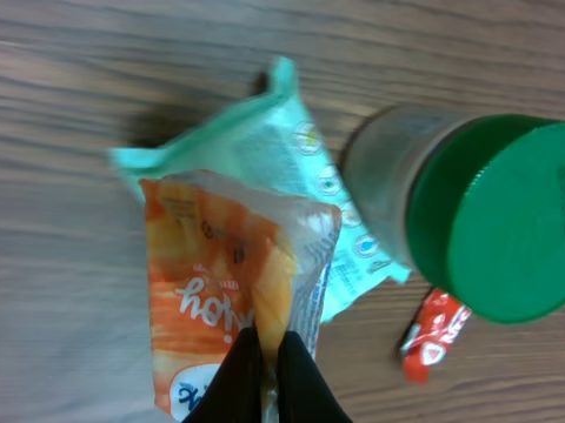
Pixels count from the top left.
How far is point (x=104, y=18) from me, looking through this camera?
a. 0.097 m
b. 0.143 m
b

Is distance camera to point (x=497, y=175) smaller than 0.04 m?
a. No
b. Yes
a

What's the camera depth reading for point (x=210, y=338)?
a. 0.176 m
b. 0.107 m
b

